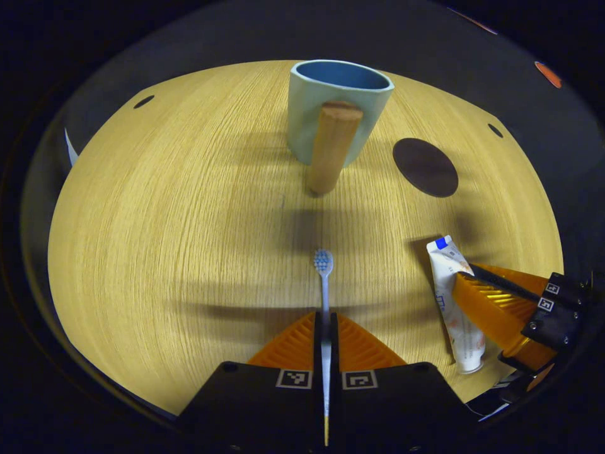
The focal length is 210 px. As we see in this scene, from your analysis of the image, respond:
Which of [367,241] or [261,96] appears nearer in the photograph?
[367,241]

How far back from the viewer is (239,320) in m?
0.149

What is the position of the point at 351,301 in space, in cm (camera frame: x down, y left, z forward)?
(7.3, -4.1, 15.8)

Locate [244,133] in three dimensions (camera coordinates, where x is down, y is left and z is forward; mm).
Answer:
(-130, 75, 217)

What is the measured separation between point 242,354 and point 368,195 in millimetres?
212

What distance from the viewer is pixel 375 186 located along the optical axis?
0.199 metres

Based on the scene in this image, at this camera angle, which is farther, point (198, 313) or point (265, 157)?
point (265, 157)

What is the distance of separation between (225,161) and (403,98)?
347mm

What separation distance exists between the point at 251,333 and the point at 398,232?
0.174m

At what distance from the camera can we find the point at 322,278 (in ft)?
0.530

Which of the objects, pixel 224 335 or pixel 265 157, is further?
pixel 265 157

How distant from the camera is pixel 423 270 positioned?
0.553ft

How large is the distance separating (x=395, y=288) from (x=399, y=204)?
3.86 inches

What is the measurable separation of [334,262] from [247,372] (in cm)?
12.4

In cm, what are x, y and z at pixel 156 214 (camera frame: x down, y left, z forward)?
(-1.6, 16.0, 17.8)

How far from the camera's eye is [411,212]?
0.190 m

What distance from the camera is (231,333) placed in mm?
144

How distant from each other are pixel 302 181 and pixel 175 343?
8.90 inches

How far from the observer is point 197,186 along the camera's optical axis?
19.0 centimetres

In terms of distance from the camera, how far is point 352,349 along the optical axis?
92 millimetres

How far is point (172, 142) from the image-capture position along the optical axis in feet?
0.699
